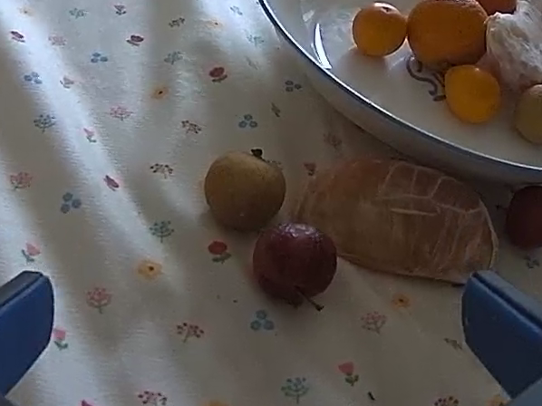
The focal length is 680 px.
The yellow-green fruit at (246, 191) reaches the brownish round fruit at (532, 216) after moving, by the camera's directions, 10.9 cm to the right, 1.3 cm down and 2.2 cm forward.
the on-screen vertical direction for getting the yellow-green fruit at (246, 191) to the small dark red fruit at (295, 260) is down
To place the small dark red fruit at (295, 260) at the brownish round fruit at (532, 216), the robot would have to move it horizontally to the right in the image.
